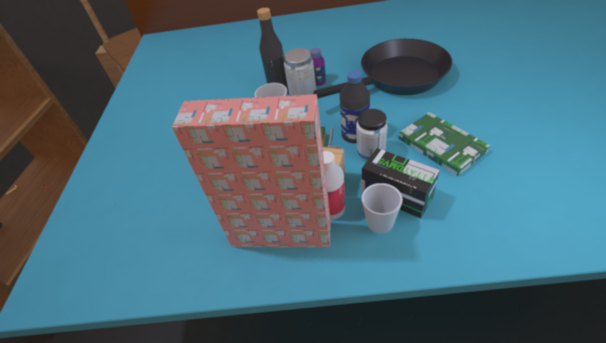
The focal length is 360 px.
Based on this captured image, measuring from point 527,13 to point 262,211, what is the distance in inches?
44.34

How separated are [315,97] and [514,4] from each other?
1.10 metres

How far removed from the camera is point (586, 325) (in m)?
1.13

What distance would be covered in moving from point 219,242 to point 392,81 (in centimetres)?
63.3

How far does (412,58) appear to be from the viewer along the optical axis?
1.06m

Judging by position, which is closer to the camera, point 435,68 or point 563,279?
point 563,279

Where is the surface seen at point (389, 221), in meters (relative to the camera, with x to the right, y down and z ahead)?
(0.155, 0.089, 0.651)

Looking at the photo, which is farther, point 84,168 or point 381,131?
point 84,168

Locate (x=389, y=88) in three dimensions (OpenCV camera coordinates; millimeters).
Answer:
(224, -215, 942)

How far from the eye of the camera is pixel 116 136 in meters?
0.99

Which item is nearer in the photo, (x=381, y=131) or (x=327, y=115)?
(x=381, y=131)

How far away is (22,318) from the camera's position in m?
0.66

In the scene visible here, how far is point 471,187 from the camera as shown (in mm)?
735

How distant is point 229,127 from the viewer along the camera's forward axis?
476 millimetres

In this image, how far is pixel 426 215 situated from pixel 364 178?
13.8cm

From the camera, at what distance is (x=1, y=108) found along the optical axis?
1.25 m

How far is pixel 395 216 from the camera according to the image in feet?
2.13
